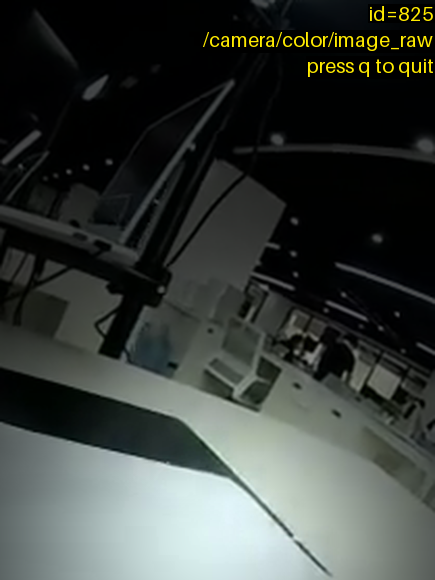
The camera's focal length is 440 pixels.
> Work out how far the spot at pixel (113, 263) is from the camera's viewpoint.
0.5 metres.
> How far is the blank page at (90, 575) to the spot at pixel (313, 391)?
2.9 metres.
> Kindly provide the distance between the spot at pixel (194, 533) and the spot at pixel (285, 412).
2.6 metres.
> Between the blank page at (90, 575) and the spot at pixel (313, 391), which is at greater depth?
The spot at pixel (313, 391).
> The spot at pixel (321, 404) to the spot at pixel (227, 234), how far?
2.5 metres.
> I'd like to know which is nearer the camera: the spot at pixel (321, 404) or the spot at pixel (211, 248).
The spot at pixel (321, 404).
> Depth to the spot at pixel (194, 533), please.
0.2 metres.
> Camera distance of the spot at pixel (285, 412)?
2.7 metres.
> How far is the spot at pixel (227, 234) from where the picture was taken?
4.7 metres.
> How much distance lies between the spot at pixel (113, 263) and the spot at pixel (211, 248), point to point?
4.1 metres.
